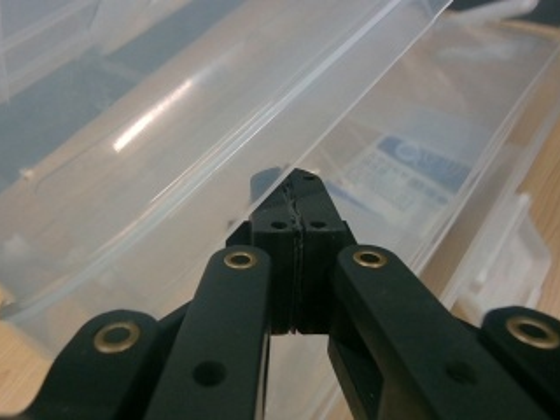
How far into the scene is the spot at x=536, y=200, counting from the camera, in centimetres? 31.8 cm.
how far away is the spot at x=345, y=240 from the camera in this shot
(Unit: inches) 3.6 in.
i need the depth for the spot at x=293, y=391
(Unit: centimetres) 25.0 cm.
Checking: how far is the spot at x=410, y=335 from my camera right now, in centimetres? 6.0 cm.
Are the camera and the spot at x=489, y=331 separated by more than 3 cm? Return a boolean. True
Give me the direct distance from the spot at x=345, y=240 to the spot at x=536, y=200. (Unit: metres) 0.297 m.
